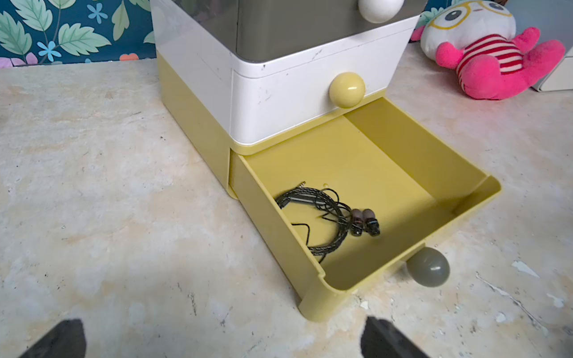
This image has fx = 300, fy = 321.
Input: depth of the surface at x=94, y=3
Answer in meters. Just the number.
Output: 0.401
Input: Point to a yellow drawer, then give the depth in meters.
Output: x=385, y=165, 0.372 m
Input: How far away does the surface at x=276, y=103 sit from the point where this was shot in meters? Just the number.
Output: 0.237
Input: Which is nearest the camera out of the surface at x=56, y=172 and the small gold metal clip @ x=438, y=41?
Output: can't see any small gold metal clip
